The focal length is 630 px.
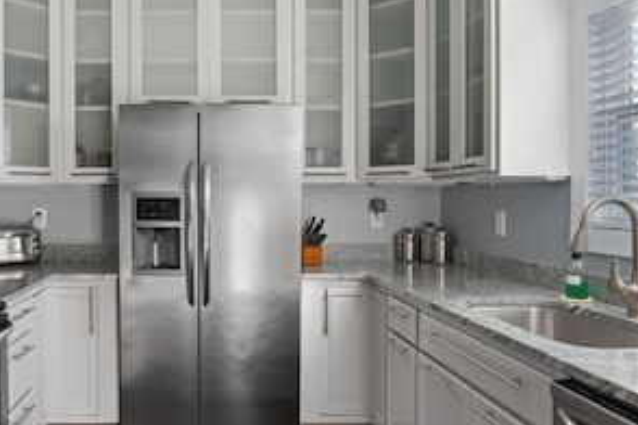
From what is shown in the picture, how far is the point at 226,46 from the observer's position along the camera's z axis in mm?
3445

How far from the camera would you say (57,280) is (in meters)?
3.06

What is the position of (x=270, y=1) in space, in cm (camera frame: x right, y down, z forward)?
(-29, -116, 349)

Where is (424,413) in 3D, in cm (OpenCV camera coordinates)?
(39, 78, 259)

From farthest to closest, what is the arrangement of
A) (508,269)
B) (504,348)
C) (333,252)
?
(333,252), (508,269), (504,348)

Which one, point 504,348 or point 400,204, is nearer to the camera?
point 504,348

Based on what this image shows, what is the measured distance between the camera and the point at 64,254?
3.60 metres

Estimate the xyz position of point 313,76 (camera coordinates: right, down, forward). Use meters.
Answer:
(-0.06, -0.75, 3.57)

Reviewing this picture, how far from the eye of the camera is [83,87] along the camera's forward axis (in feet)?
10.9

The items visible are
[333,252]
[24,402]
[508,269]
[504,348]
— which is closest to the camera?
[504,348]

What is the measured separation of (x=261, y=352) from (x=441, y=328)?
3.63ft

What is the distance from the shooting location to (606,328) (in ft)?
7.35

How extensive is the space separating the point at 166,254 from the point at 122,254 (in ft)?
0.73

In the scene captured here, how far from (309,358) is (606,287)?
4.72 feet

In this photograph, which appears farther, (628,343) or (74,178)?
(74,178)

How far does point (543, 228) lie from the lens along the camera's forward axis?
295 centimetres

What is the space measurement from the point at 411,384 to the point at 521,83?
1299 millimetres

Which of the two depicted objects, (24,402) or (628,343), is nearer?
(628,343)

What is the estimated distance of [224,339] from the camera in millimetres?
3160

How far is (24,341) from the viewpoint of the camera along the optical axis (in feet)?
8.72

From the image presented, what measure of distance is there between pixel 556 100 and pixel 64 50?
95.1 inches

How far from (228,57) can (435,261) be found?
1.61 metres

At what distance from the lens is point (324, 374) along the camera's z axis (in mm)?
3341
